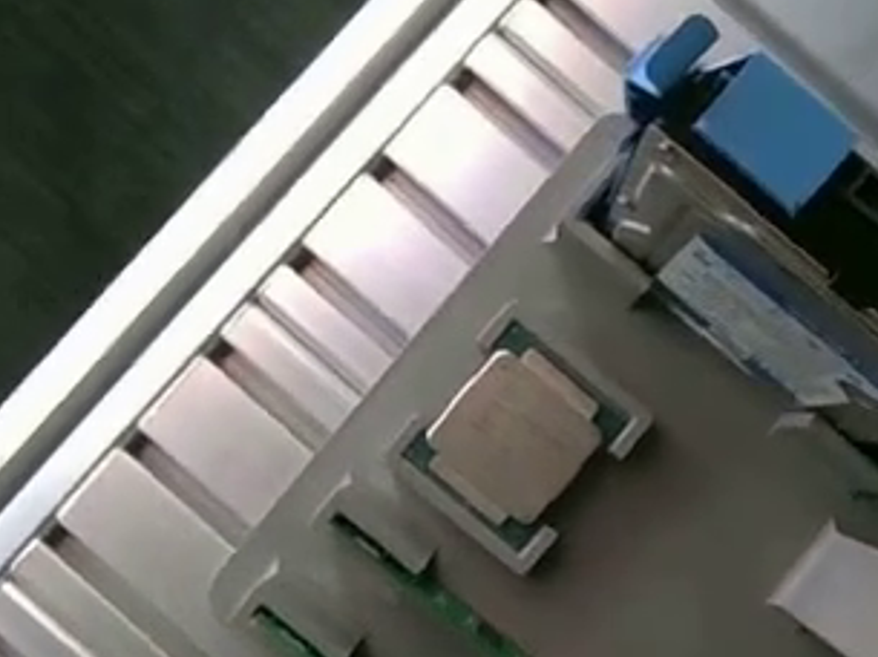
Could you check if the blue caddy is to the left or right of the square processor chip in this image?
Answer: Right.
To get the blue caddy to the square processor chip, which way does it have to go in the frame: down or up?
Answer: Down.
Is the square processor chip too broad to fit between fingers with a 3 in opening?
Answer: No.
